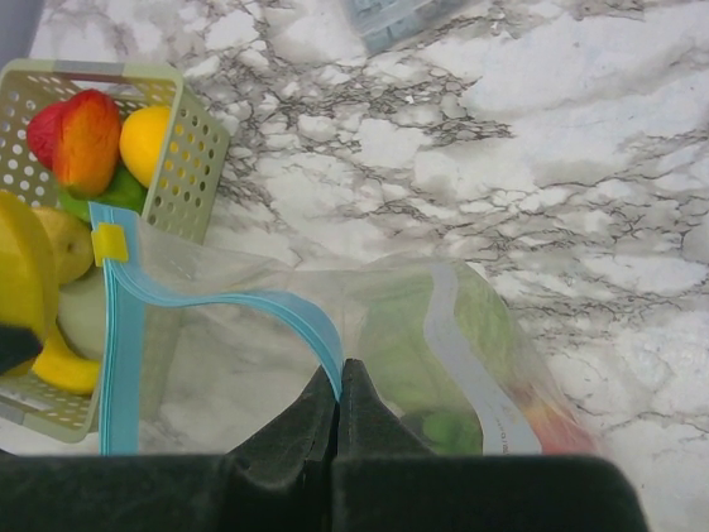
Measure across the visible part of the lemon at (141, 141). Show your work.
Physical span: about 6.0 cm
Edge pixels: (133, 175), (150, 106)
Span in the image = sqrt((150 - 133)^2 + (175 - 106)^2) = 71 px
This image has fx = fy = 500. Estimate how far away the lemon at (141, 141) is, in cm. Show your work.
Depth = focal length * physical span / span in the image = 500 * 6.0 / 71 = 42.3 cm
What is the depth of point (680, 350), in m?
0.322
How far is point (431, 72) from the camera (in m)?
0.403
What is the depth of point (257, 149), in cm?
44.5
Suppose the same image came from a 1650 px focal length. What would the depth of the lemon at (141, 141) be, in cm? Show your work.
Depth = focal length * physical span / span in the image = 1650 * 6.0 / 71 = 139.4 cm
